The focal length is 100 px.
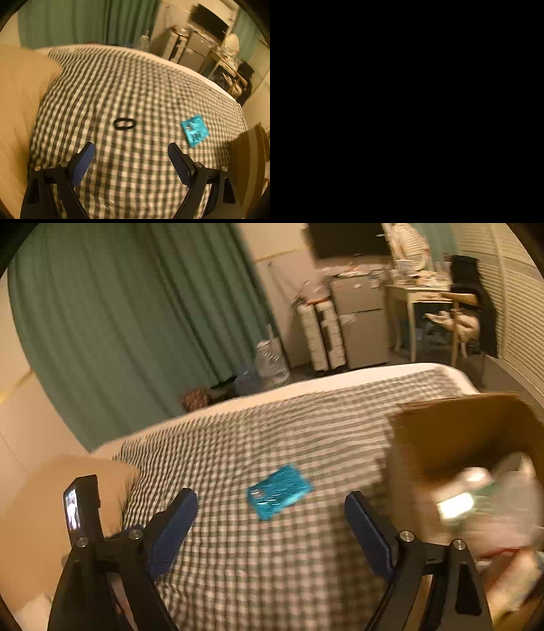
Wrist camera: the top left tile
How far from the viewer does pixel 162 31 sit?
1284 mm

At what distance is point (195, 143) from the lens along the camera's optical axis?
201 millimetres

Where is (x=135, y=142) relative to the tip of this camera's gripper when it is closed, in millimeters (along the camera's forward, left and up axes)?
(57, -8, -16)

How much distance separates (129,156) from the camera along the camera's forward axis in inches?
6.81

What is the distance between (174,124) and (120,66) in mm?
225

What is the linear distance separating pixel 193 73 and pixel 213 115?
20.6 cm

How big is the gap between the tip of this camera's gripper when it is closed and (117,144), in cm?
5.8

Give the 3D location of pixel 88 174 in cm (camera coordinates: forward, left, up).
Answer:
(14.3, 7.1, -9.9)

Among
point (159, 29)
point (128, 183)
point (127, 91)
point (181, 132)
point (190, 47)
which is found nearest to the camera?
point (128, 183)

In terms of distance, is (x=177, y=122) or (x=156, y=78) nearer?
(x=177, y=122)

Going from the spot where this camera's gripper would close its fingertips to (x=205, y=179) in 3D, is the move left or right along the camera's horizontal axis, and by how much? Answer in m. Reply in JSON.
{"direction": "right", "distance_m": 0.054}

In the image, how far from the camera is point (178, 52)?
4.029 ft

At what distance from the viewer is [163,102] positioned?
0.248 m

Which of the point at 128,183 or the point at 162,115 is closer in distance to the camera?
the point at 128,183

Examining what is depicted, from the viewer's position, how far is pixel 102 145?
0.570ft

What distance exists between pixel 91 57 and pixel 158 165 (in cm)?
36.6

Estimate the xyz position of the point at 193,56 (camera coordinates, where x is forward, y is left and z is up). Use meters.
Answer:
(1.216, -0.981, 0.931)

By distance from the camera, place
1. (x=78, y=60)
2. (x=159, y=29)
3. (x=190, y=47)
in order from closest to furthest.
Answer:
(x=78, y=60), (x=190, y=47), (x=159, y=29)

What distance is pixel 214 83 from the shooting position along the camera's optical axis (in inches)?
14.40

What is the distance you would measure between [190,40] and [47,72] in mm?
1682

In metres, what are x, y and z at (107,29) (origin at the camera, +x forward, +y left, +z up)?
(1.393, 0.445, 1.608)

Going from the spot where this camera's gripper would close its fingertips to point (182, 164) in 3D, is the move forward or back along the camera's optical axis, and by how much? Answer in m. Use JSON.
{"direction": "back", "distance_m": 0.058}

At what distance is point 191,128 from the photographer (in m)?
0.219

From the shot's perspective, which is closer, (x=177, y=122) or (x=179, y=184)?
(x=179, y=184)

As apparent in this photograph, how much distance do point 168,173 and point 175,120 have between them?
0.395ft

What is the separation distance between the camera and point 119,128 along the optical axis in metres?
0.197

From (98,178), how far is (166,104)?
0.220 meters
